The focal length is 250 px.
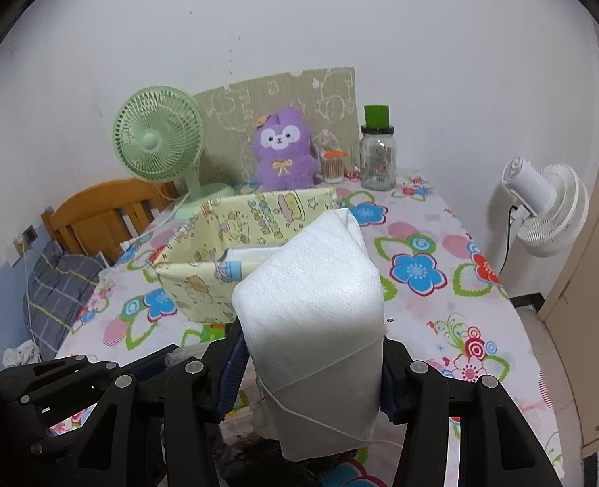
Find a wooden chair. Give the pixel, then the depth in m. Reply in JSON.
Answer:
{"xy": [103, 209], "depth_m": 0.732}

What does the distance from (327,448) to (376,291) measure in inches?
3.01

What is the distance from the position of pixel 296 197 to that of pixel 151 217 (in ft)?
2.221

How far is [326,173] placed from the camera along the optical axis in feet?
1.899

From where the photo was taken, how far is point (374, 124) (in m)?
0.450

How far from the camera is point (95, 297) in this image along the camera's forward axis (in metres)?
0.357

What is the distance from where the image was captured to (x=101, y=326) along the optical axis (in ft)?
0.981

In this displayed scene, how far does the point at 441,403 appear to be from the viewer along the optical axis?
0.176ft

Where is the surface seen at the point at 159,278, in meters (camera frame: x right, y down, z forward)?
(-0.152, 0.036, 0.238)

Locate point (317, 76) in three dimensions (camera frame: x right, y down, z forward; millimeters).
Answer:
(40, -409, 508)

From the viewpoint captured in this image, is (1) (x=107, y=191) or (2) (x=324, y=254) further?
(1) (x=107, y=191)

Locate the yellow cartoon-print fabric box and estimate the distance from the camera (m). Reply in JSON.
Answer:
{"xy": [211, 270], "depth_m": 0.220}

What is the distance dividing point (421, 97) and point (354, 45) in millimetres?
213

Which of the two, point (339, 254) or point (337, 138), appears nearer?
point (339, 254)

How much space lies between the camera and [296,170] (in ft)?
1.723

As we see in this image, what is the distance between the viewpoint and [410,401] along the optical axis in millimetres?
62

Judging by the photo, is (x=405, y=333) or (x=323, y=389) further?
(x=405, y=333)

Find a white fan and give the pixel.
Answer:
[546, 209]

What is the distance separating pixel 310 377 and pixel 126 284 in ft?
1.475

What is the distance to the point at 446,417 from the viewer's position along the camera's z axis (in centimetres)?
4.8

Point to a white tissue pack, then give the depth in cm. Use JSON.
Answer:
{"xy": [312, 323], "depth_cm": 8.1}
